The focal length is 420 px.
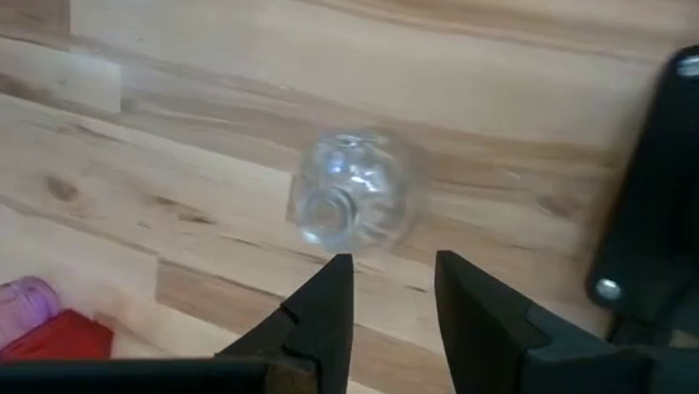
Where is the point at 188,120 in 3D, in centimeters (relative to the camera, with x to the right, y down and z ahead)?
(-11.1, -5.3, 29.2)

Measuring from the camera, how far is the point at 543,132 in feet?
0.728

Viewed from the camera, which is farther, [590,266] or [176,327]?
[176,327]

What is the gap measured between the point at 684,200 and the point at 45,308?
1.514 feet

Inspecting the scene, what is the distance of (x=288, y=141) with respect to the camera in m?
0.271

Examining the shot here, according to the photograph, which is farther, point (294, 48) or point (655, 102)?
point (294, 48)

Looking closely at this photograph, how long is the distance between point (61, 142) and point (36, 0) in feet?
0.345

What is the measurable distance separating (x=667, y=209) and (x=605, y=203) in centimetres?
2.9

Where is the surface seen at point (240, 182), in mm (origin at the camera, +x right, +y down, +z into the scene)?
(-75, -10, 289)

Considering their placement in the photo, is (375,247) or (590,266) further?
(375,247)

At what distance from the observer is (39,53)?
32.4cm

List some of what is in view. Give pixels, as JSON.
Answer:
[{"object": "clear vase", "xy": [350, 207]}]

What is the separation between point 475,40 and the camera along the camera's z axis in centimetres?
22.4

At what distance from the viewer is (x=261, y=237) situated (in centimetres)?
29.2

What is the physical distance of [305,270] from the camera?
28.7cm

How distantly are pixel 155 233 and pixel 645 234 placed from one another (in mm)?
317

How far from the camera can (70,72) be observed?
1.043ft

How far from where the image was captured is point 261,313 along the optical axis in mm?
306
